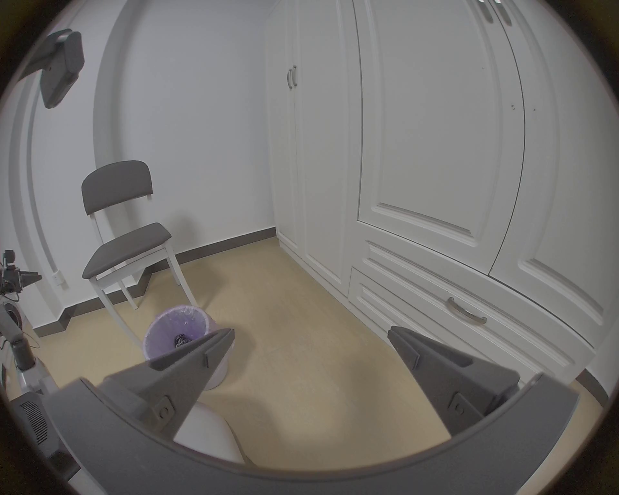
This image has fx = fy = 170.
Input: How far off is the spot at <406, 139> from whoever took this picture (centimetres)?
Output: Roughly 31.6 cm.
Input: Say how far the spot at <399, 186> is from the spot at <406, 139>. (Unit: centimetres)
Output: Roughly 11.7 cm.
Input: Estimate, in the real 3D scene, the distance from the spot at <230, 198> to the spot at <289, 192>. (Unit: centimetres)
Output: Roughly 55.8 cm.
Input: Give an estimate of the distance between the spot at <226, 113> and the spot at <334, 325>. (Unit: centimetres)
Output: Roughly 145.8 cm.
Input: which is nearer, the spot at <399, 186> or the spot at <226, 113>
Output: The spot at <399, 186>.
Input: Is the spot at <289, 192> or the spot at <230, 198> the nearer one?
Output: The spot at <289, 192>.
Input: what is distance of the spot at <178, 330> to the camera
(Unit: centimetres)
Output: Roughly 45.5 cm.
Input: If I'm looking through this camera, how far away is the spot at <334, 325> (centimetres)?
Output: Roughly 68.1 cm.
